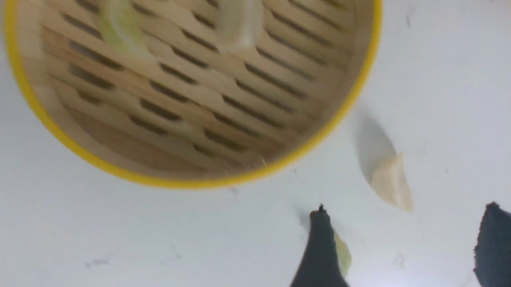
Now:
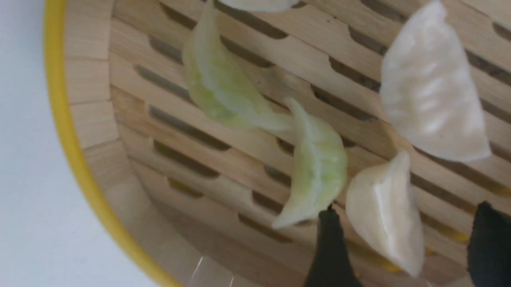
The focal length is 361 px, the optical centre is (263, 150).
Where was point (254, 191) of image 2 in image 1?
[141, 98]
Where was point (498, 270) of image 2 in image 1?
on the gripper
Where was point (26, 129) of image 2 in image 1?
out of view
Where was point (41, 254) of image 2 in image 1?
out of view
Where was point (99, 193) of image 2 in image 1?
[30, 83]
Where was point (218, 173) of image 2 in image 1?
[115, 88]
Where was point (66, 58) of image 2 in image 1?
out of view
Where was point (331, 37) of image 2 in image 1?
out of view
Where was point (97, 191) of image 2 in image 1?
[29, 81]
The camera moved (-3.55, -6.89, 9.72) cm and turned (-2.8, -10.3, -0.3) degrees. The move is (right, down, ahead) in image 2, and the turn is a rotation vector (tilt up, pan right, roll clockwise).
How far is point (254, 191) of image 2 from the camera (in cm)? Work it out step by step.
Match in image 1: (141, 98)
Lens distortion: small
With the camera's turn undone = (141, 98) rotated by (2.8, 10.3, 0.3) degrees = (210, 82)
Parallax in y = 82 − 191 = -109 px
Pixels from centre = 82 − 150 = -68 px
Depth = (focal length × move down − pixels from centre × move ahead) / parallax = (361 × (-6.89) − (-68) × 9.72) / (-109) = (-2487.29 − (-660.96)) / (-109) = -1826.33 / (-109) = 16.8 cm
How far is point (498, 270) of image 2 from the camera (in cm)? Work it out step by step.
Match in image 1: it moves with the camera, so can't triangulate
Estimated depth ≈ 9.4 cm
